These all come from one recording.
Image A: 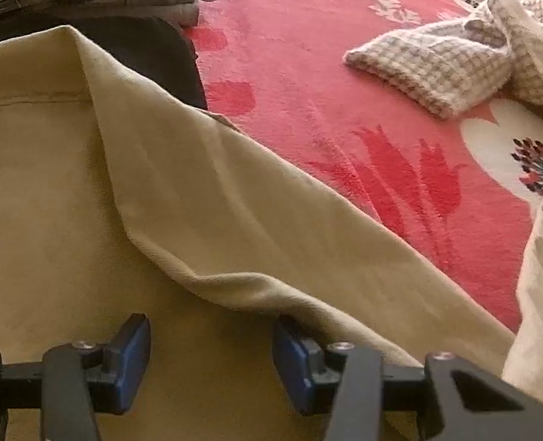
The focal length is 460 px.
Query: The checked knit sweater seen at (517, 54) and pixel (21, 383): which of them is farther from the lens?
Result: The checked knit sweater seen at (517, 54) lies farther out.
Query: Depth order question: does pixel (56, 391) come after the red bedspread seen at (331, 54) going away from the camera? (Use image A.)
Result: No.
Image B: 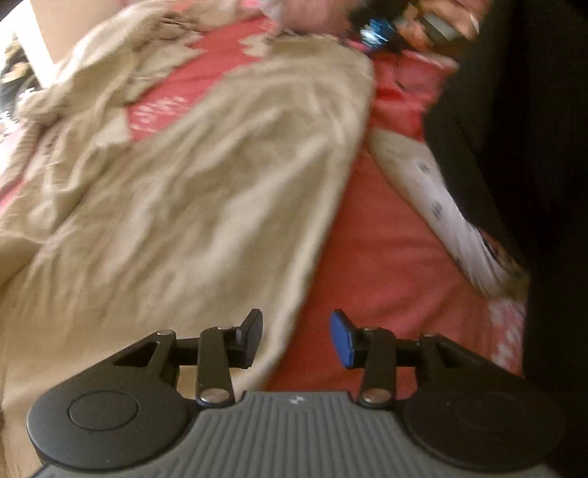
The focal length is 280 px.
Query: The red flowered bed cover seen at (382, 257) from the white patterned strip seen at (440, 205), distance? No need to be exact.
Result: About 83 millimetres.
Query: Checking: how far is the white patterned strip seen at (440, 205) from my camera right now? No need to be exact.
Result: Its depth is about 229 millimetres.
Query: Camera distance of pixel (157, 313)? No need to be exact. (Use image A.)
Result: 140 millimetres or so.
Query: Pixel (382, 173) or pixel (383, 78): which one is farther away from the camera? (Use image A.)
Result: It would be pixel (383, 78).
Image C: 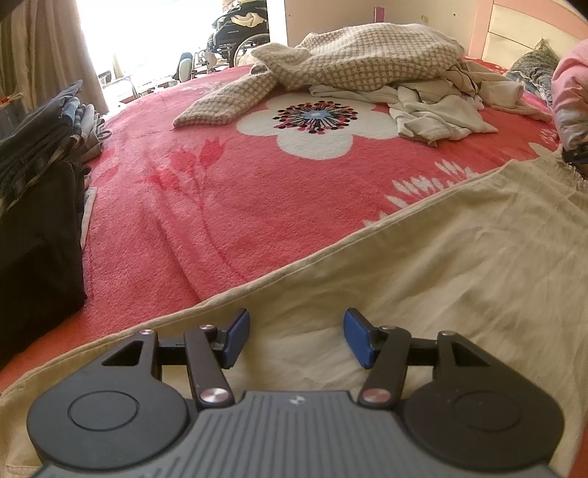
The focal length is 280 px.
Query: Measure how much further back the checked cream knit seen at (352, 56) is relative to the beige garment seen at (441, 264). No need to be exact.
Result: Close to 230 millimetres.
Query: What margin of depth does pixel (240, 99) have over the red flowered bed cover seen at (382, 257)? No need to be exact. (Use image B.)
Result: The gap is 87 millimetres.
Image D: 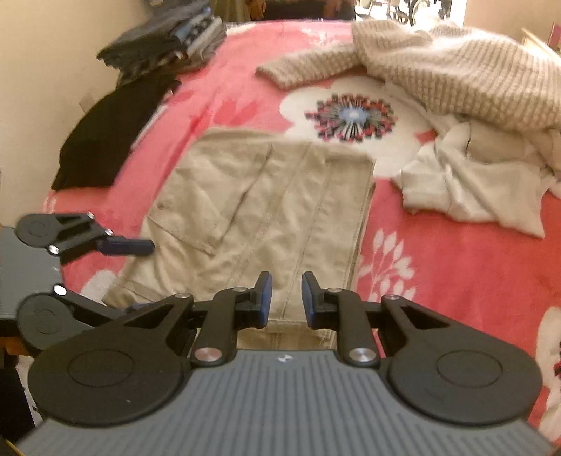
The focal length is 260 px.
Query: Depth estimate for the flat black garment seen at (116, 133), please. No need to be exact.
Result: 372 millimetres, roughly.
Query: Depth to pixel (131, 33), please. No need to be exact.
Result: Around 433 millimetres.
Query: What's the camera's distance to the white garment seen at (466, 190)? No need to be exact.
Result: It's roughly 252 millimetres from the lens.
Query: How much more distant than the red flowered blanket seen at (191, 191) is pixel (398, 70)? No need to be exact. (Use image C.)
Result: 107 millimetres.
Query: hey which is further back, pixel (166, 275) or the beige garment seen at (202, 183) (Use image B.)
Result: The beige garment seen at (202, 183) is more distant.
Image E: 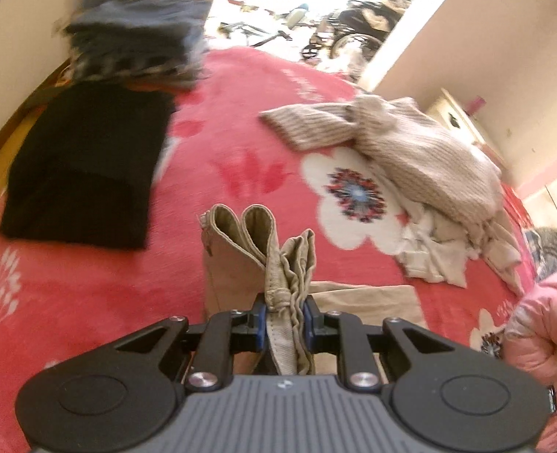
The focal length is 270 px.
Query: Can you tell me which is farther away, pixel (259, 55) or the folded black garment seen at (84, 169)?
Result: Pixel (259, 55) is the farther one.
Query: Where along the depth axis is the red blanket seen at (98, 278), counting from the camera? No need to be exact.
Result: It's about 246 millimetres away.
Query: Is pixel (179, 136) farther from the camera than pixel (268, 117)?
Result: No.
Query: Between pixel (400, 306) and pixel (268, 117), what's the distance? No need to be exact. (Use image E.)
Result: approx 390 millimetres
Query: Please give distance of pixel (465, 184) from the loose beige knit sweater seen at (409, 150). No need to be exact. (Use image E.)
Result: Best guess: 147 millimetres.
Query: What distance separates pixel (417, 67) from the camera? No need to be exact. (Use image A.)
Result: It's 393 millimetres away.
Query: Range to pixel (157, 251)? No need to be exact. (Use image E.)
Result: It's about 287 millimetres away.
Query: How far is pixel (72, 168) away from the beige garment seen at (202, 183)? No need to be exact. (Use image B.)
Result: Looks like 212 millimetres.
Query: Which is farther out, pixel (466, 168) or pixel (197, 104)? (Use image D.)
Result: Probably pixel (197, 104).
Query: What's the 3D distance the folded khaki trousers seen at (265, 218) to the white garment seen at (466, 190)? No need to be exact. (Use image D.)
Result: About 231 millimetres.
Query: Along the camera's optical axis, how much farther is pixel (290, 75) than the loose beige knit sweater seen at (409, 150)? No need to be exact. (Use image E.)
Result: It's 108 millimetres deeper.
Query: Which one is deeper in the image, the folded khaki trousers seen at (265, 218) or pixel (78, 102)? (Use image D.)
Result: Pixel (78, 102) is the more distant one.
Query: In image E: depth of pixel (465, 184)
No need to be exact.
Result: It's about 493 millimetres away.
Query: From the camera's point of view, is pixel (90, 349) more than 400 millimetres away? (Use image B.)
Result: No.
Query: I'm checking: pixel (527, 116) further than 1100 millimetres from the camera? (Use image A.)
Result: No.
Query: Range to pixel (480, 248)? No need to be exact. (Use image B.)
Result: Roughly 209 millimetres from the viewpoint.
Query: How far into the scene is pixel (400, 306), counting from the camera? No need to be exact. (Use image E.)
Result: I'd say 354 millimetres.
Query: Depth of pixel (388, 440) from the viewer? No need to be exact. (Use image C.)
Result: Around 45 millimetres.
